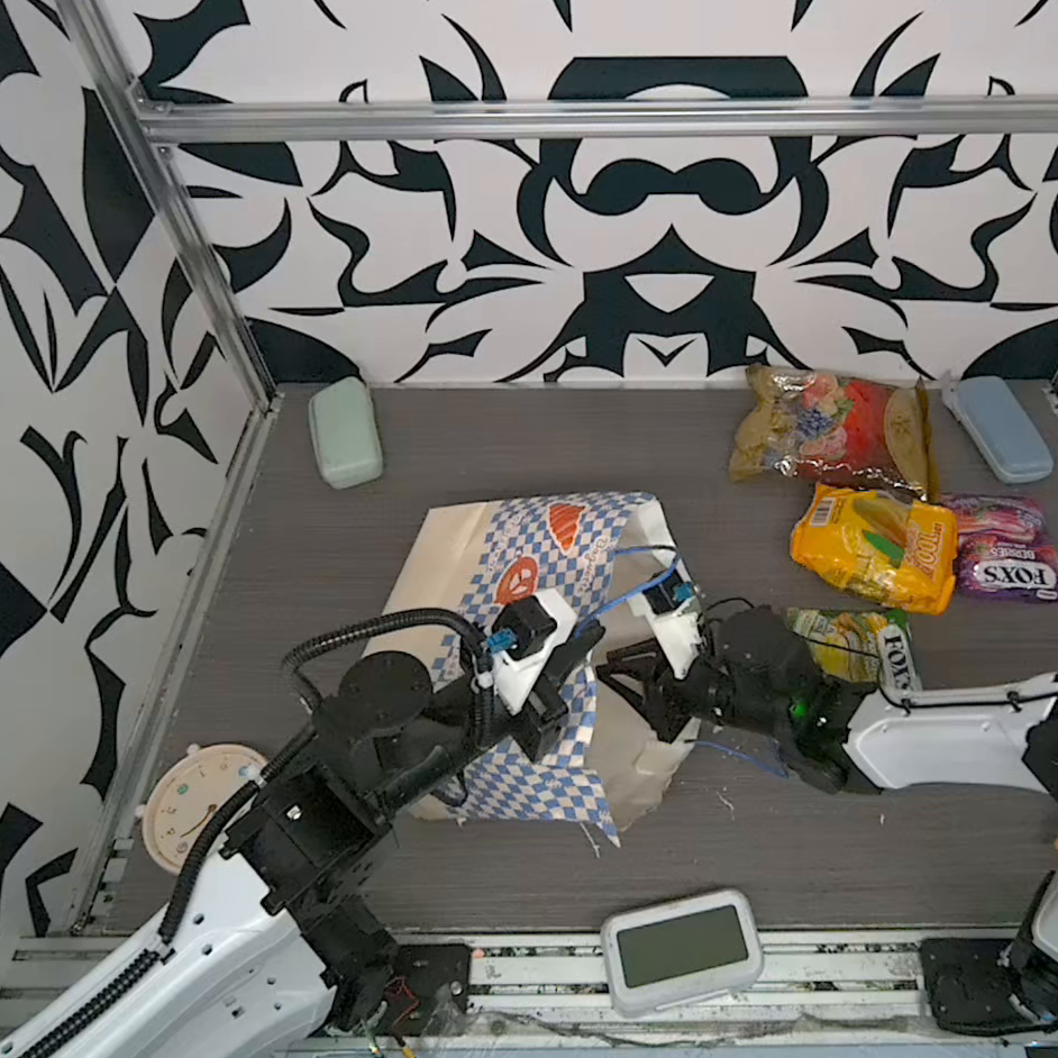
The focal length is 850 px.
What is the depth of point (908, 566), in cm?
97.9
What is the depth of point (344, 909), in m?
0.678
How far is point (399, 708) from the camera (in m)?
0.519
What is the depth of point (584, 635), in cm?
66.6
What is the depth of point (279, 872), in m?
0.517
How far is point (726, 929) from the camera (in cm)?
75.0
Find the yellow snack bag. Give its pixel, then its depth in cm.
(901, 549), 98.9 cm
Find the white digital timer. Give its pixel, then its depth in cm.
(705, 946), 73.9 cm
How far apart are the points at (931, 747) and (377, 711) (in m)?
0.369
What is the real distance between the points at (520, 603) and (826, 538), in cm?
53.8
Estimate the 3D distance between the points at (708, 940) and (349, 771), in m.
0.397
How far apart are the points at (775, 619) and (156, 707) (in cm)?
74.7
